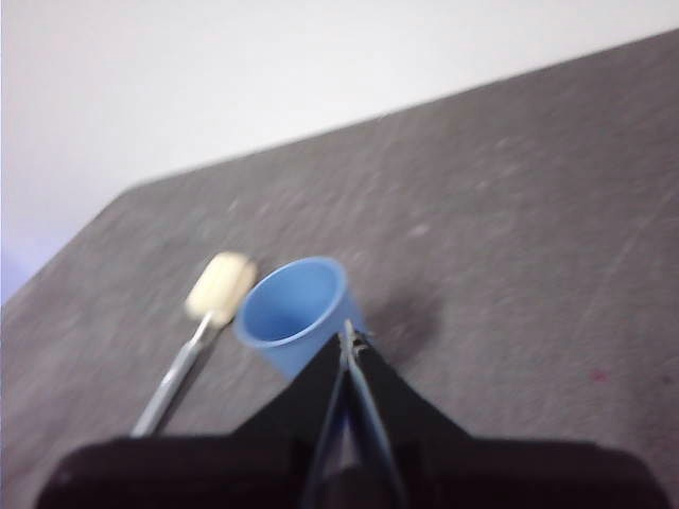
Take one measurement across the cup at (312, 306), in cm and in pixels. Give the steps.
Real size ≈ 7.6 cm
Edge pixels: (249, 346), (347, 284)
Apparent size = sqrt((347 - 249)^2 + (346 - 284)^2) = 116 px
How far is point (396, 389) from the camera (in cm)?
9.7
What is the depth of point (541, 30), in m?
0.637
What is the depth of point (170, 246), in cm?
74.5
